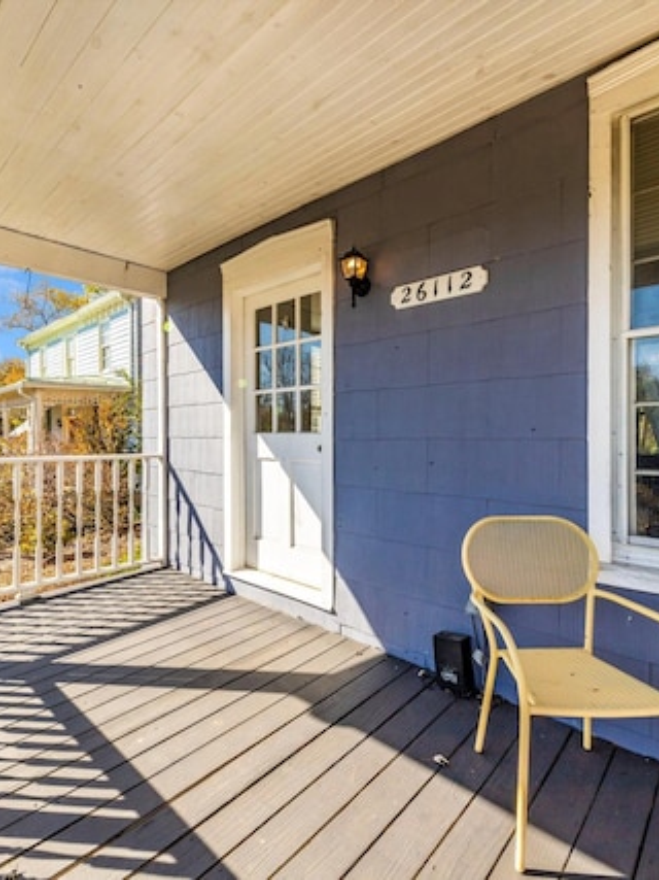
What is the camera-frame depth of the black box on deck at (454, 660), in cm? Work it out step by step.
Edge pixels: (450, 631), (458, 696)
Real size across the line of sight ≈ 28.7 cm
Size in pixels = √((458 - 450)² + (696 - 631)²) = 65 px
Focal length ≈ 540 px
Distance = focal length × real size / size in pixels = 540 × 28.7 / 65 = 238.4 cm
